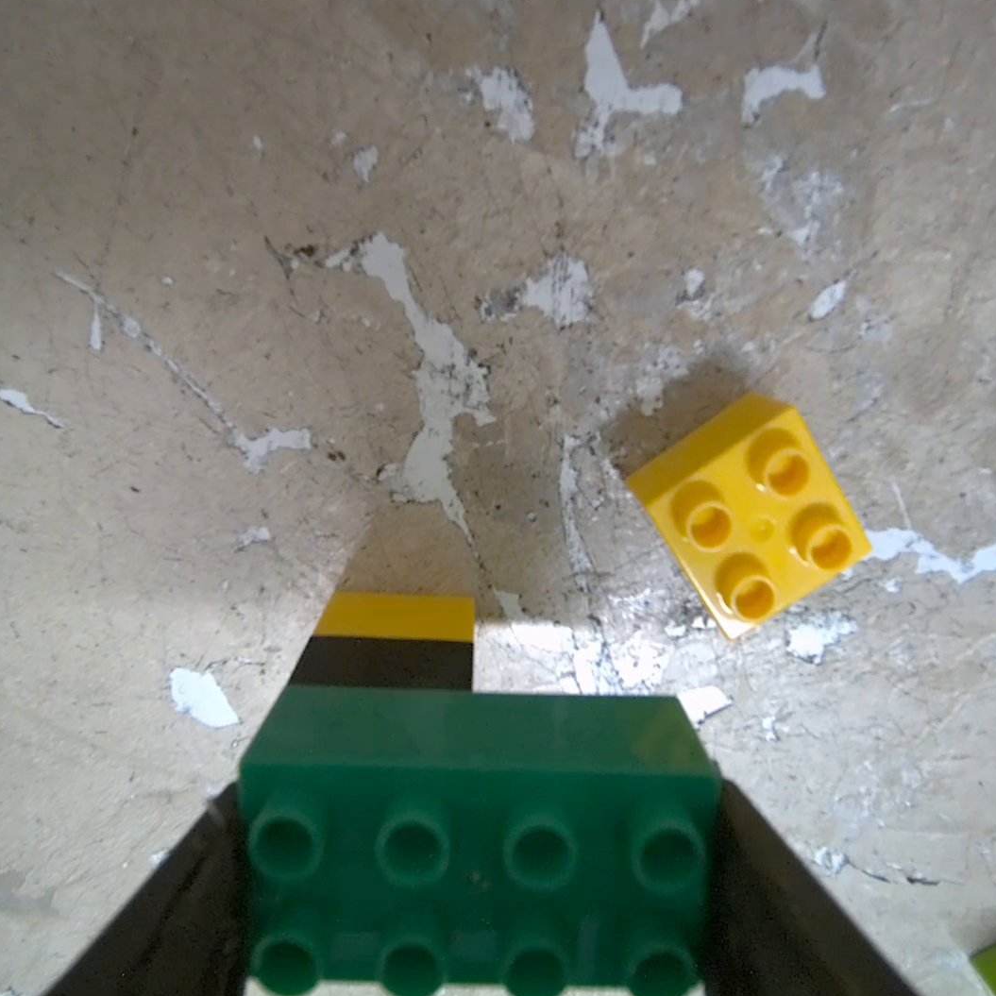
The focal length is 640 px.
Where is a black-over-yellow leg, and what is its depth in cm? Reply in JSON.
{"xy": [397, 637], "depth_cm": 12.2}
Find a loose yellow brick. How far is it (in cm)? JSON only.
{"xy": [750, 514], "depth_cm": 11.8}
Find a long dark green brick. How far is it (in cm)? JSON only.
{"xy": [476, 845], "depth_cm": 8.1}
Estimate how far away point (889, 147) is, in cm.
12.3
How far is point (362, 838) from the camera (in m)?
0.081
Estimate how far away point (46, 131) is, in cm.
12.2
